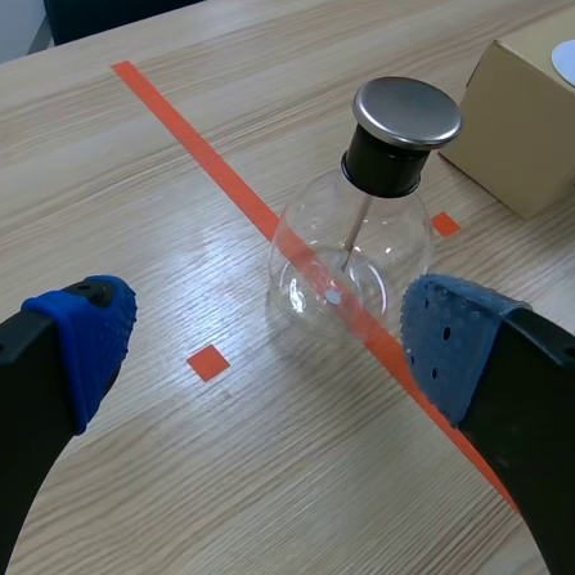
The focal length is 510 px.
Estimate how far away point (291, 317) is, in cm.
32.8
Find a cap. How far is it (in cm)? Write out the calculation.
Pixel: (408, 118)
Edge pixels: (352, 183), (429, 85)
Size in pixels = sqrt((429 - 352)**2 + (183 - 85)**2) = 125 px
True size ~ 5.6 cm
Distance from the camera = focal length * true size / size in pixels = 510 * 5.6 / 125 = 22.8 cm
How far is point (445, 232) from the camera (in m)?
0.388
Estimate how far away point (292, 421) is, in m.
0.299
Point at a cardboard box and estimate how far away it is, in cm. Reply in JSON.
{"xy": [537, 134], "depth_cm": 35.6}
